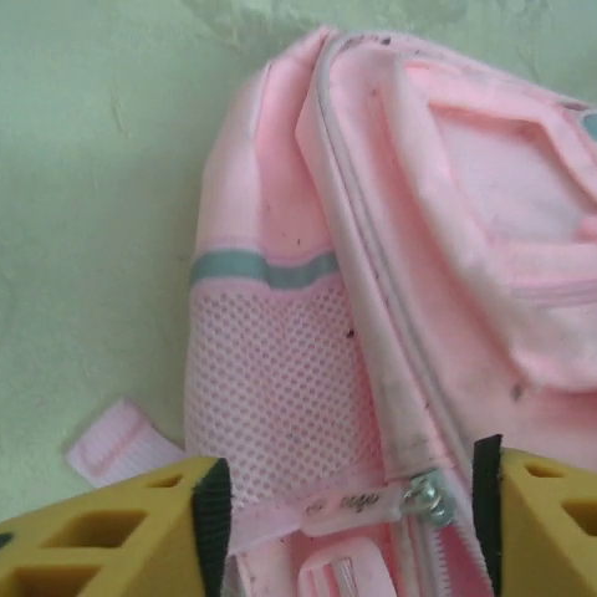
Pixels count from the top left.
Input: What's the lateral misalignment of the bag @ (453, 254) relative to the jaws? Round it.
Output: 0.04 metres right.
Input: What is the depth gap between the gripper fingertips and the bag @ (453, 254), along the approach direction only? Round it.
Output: 0.10 metres.
